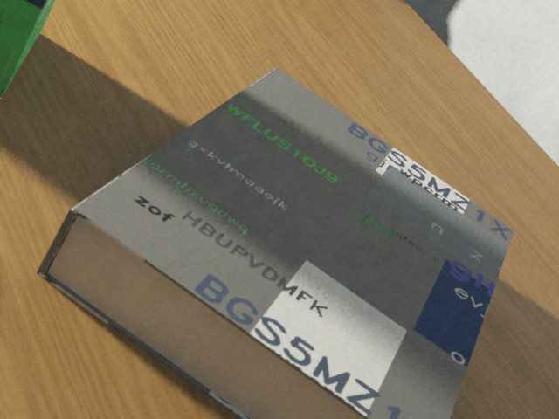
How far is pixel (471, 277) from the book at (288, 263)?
Roughly 94 mm.
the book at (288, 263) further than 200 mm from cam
Yes.
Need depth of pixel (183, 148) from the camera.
Roughly 374 mm.
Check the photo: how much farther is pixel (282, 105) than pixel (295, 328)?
Roughly 126 mm.
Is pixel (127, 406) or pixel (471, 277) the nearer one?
Pixel (127, 406).
